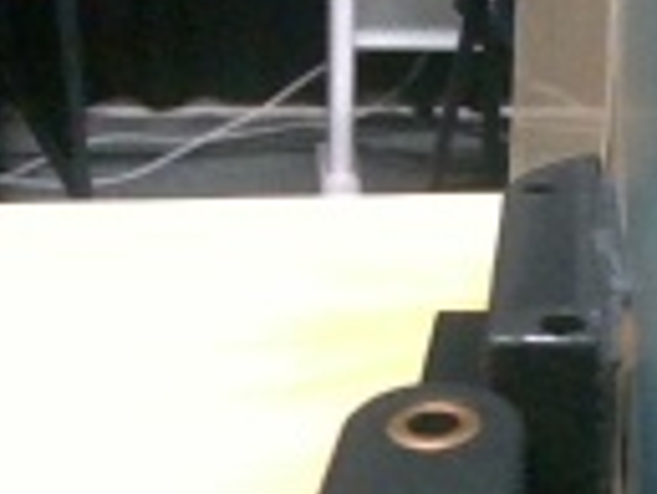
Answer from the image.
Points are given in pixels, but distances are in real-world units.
**Distance, point (x=389, y=455) to point (x=287, y=415)? Tell me briefly.**
9.3in or so.

**Compared to point (x=593, y=252), how much farther from the lens is point (x=297, y=338)? Tell me briefly.**
Estimated 9.7in.

**How far does point (x=287, y=415) lie from the point of view of this shot? Tell me briefly.**
About 12.3in from the camera.

**Depth-wise, point (x=522, y=247) or point (x=99, y=318): which comes first? Tell me briefly.**
Point (x=522, y=247).

**Point (x=389, y=455) or point (x=145, y=109), which one's closer? Answer in a sentence.**
I'd say point (x=389, y=455).

